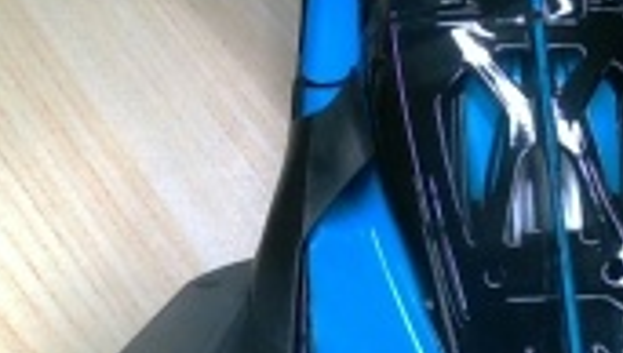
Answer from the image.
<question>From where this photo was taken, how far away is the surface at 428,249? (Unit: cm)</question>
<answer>I'd estimate 8.6 cm.</answer>
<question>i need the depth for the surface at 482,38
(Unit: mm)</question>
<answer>95 mm from the camera.</answer>
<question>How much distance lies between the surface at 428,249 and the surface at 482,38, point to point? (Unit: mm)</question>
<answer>They're about 27 mm apart.</answer>
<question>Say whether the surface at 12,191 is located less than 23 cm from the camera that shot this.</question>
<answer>yep</answer>
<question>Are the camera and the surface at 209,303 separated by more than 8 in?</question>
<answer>nope</answer>
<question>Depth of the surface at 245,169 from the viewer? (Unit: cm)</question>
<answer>The surface at 245,169 sits about 13.2 cm away.</answer>
